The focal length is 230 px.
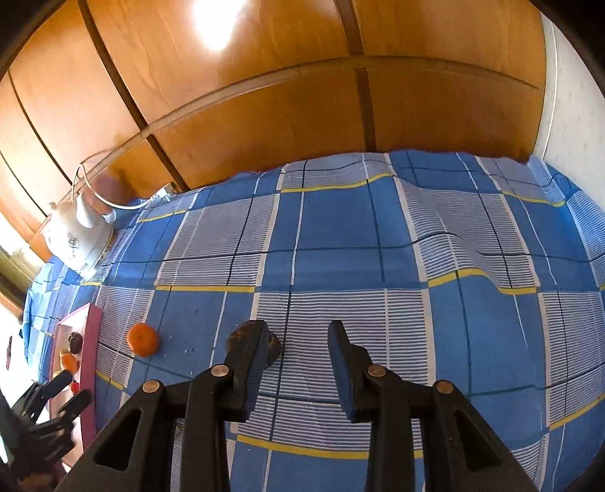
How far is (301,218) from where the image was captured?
0.29 metres

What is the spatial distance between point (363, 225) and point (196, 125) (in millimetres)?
325

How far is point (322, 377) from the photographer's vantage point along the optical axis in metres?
0.18

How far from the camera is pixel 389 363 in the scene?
17.1 centimetres

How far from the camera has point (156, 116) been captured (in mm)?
296

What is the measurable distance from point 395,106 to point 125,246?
0.56 metres

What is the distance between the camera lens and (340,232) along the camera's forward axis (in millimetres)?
261

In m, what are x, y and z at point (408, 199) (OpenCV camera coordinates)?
(0.128, -0.075, 0.240)

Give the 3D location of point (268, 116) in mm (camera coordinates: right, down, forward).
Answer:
(-47, -234, 313)

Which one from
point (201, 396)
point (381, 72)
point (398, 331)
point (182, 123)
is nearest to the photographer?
point (201, 396)

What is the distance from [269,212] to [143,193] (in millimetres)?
373

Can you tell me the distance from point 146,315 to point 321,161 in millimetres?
354

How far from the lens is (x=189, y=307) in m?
0.26

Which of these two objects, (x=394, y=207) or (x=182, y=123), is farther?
(x=182, y=123)

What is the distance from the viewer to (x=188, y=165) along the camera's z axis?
0.39 m

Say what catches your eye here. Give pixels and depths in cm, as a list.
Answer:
- cloth (454, 235): 19.2 cm
- loose orange (143, 340): 21.3 cm
- dark fruit (274, 346): 19.1 cm

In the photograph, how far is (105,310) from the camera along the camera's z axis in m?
0.29
